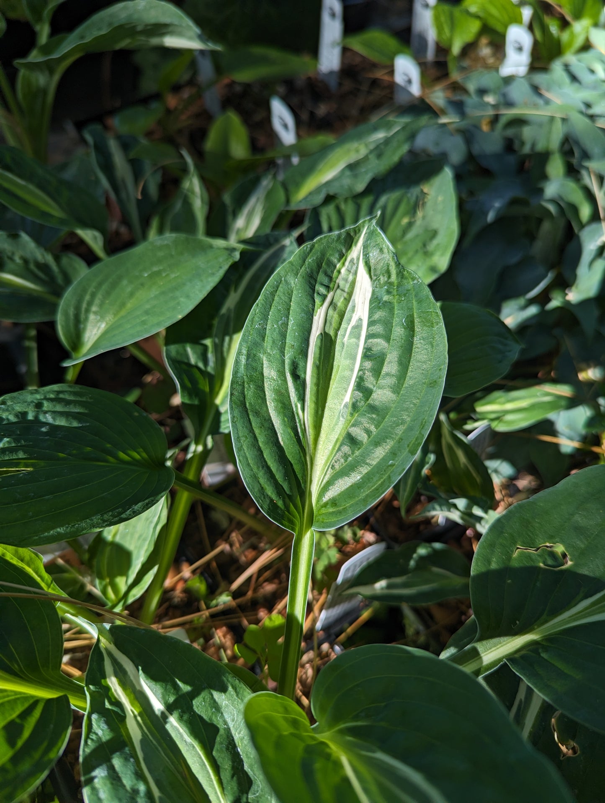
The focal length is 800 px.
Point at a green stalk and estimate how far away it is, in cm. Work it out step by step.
Location: (297, 607)
Endpoints: (285, 695), (306, 515)
Size in the image = sqrt((306 - 285)**2 + (695 - 515)**2) = 181 px
Real size ~ 8.3 cm
Distance from the camera = focal length * real size / size in the image = 800 * 8.3 / 181 = 36.7 cm
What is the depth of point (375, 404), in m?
0.348
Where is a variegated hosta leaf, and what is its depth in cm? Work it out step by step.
Location: (336, 380)
Endpoints: (297, 532), (374, 221)
Size in the image = sqrt((374 - 297)**2 + (532 - 221)**2) = 320 px
Real size ~ 14.4 cm
Distance from the camera = focal length * real size / size in the image = 800 * 14.4 / 320 = 36.0 cm
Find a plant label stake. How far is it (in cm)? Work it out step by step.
Location: (284, 124)
Endpoints: (274, 95), (296, 164)
Size in the image = sqrt((296 - 274)**2 + (164 - 95)**2) = 72 px
Real size ~ 5.6 cm
Distance from the camera = focal length * real size / size in the image = 800 * 5.6 / 72 = 62.2 cm
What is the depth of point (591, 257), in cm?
49.7
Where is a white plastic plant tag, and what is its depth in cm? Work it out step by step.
Location: (345, 575)
Endpoints: (318, 632), (373, 544)
Size in the image = sqrt((373 - 318)**2 + (632 - 544)**2) = 104 px
Real size ~ 5.7 cm
Distance from the camera = focal length * real size / size in the image = 800 * 5.7 / 104 = 43.8 cm
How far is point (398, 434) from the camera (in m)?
0.338
